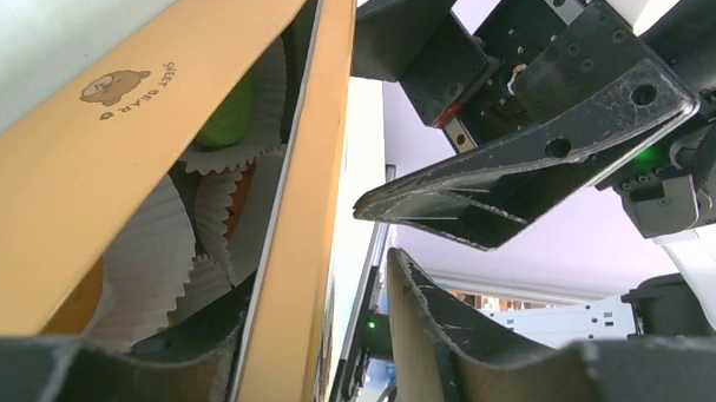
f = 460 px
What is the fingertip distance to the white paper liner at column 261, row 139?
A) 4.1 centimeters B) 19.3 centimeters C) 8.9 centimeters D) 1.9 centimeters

C

